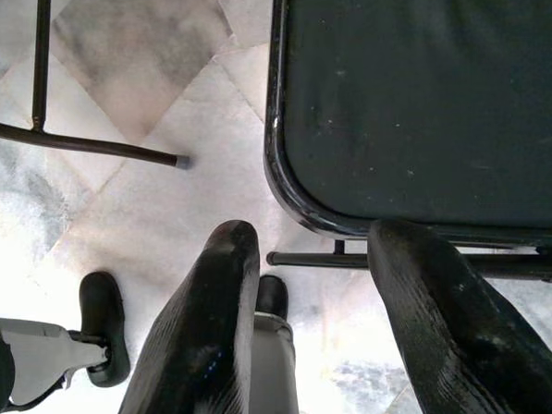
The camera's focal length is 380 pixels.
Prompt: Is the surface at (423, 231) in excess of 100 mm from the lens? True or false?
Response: False

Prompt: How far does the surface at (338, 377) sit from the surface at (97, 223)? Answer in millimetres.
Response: 503 mm

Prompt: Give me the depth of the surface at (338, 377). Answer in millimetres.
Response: 630 mm

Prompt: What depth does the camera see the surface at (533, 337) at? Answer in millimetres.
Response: 59 mm

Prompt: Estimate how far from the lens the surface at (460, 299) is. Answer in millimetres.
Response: 63 mm

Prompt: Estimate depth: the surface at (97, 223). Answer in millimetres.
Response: 678 mm

